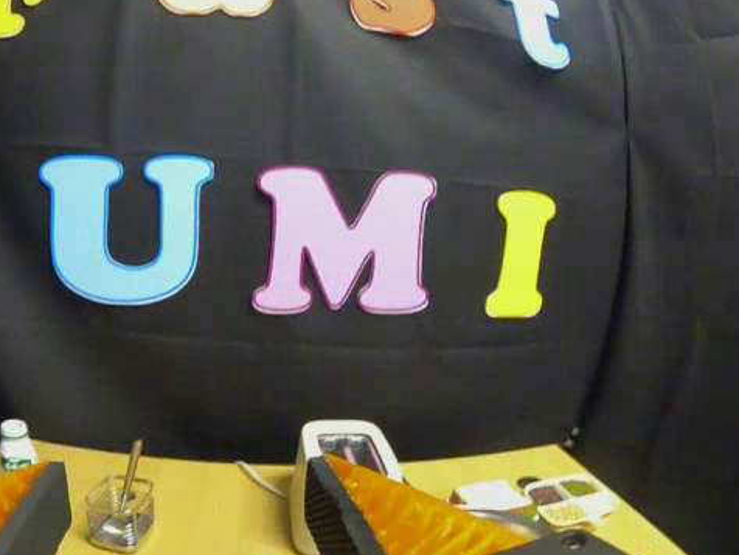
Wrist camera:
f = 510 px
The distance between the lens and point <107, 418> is 82 centimeters.
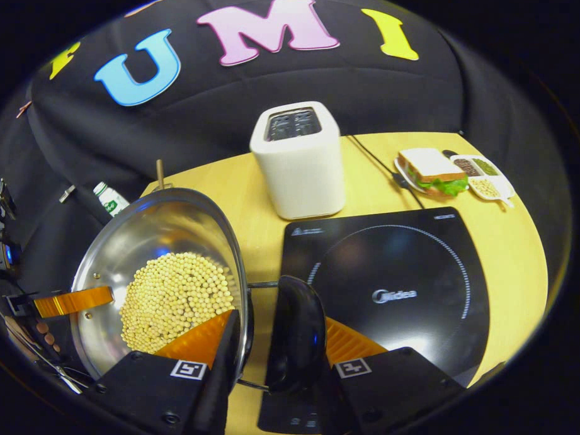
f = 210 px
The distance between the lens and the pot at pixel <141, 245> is 22 centimeters.
